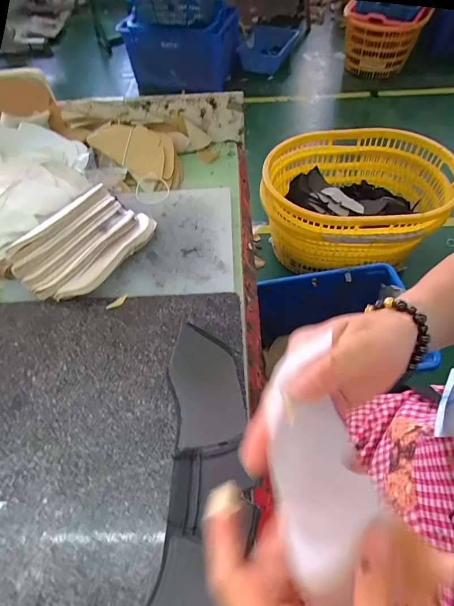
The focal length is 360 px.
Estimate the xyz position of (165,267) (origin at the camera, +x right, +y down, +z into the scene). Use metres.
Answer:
(-0.081, -0.047, 0.476)

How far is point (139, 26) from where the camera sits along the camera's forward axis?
6.849ft

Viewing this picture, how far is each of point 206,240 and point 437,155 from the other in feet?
3.859

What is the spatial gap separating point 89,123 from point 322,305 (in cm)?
62.5

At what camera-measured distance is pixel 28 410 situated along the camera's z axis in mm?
373

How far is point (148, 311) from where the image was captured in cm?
43.3

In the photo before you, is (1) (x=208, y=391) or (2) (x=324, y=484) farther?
(1) (x=208, y=391)

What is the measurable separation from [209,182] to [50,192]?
0.817ft

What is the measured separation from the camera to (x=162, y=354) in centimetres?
40.0

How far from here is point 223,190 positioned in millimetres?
550

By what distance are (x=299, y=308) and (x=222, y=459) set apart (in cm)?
62.0

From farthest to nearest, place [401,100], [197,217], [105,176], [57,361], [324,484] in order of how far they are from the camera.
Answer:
[401,100], [105,176], [197,217], [57,361], [324,484]

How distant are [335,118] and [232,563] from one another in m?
2.714

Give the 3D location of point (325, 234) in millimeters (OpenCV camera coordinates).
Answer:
(303, -211, 1117)

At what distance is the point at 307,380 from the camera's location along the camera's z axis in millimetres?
196

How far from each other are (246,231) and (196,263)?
0.381 feet

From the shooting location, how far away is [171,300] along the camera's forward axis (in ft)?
1.446

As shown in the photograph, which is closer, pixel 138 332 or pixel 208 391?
pixel 208 391

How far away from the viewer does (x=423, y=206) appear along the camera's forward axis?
1.358 meters

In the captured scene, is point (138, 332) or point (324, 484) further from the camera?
point (138, 332)

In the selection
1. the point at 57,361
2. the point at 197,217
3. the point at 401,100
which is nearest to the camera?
the point at 57,361

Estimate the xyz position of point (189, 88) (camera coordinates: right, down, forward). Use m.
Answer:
(-0.246, -1.402, 2.361)

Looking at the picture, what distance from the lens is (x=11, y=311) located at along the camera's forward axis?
448mm
